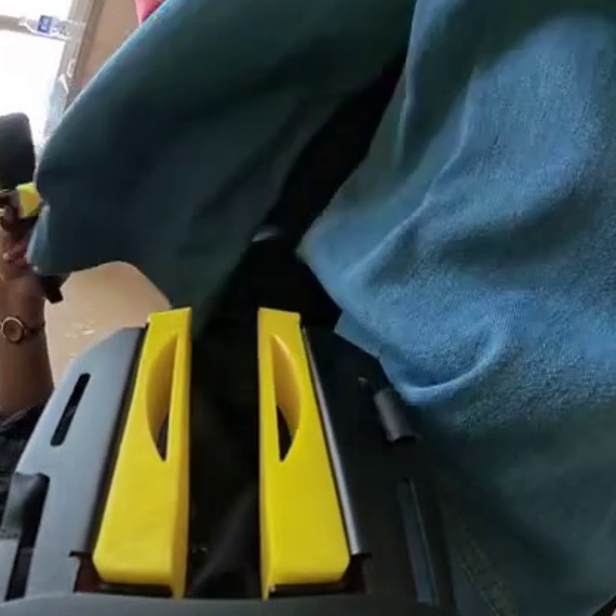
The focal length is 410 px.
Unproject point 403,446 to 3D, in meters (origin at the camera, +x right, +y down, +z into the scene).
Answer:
(0.020, 0.028, 0.083)

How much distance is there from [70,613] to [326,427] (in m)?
0.059

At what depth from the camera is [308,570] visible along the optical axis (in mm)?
58

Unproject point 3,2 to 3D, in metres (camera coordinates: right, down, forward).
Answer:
(-1.104, -1.246, 1.065)

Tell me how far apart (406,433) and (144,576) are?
57mm

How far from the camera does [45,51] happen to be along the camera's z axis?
122.0 centimetres

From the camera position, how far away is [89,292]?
1.261 meters

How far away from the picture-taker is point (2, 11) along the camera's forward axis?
1.078 metres

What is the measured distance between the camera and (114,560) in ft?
0.173

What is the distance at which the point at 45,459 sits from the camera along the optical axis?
0.213ft

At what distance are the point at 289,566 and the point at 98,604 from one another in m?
0.030

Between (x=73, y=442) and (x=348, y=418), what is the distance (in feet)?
0.188

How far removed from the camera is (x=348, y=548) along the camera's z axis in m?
0.063

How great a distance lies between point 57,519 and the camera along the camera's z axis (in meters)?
0.056

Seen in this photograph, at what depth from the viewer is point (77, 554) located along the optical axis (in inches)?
2.06

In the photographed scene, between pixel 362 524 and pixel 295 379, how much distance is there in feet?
0.127

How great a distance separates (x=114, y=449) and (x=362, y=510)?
48mm

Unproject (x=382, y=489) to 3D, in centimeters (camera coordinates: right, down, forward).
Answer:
(1.5, 3.3, 7.3)
